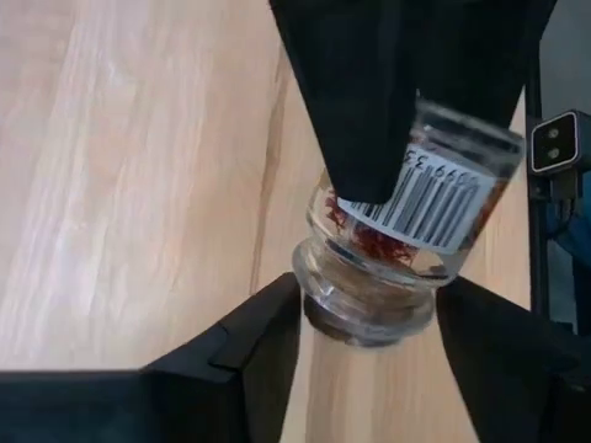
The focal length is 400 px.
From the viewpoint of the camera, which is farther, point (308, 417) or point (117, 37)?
point (117, 37)

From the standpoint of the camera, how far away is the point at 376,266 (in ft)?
0.283

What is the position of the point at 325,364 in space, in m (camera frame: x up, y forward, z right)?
(-0.099, 0.273, 0.021)

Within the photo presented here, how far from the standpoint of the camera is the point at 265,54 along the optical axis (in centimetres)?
31.2

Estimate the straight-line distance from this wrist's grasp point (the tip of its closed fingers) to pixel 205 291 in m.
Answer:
0.178

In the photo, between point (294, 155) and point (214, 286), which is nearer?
point (214, 286)

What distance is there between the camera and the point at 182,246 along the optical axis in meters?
0.270

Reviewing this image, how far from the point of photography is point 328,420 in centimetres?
26.5

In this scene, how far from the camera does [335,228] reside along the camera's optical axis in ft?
0.295

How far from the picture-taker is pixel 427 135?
70 mm

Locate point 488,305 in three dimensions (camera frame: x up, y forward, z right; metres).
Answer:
(-0.017, 0.079, 0.040)

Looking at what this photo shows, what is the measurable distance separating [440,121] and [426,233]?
0.87 inches

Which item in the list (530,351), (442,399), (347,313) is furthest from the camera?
(442,399)

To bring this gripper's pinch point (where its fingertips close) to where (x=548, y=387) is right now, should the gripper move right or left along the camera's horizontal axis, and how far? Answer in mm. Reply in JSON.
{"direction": "right", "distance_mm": 19}

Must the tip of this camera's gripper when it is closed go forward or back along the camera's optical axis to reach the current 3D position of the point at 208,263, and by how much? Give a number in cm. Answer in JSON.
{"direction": "forward", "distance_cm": 16.3}

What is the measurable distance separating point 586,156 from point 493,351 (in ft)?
1.012

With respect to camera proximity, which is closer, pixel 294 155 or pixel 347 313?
pixel 347 313

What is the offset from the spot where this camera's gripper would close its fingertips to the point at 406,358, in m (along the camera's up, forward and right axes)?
(-0.081, 0.178, 0.063)

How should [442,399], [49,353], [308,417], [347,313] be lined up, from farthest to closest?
1. [442,399]
2. [308,417]
3. [49,353]
4. [347,313]

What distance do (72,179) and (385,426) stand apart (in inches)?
10.50

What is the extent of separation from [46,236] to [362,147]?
0.800ft

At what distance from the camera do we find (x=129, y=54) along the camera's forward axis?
0.289 meters

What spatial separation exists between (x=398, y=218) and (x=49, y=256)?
0.242 m

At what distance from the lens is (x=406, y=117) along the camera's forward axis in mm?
69

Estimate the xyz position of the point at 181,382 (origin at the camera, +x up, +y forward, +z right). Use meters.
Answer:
(-0.016, 0.041, -0.012)

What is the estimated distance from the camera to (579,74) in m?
1.508

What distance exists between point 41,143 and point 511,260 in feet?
1.176
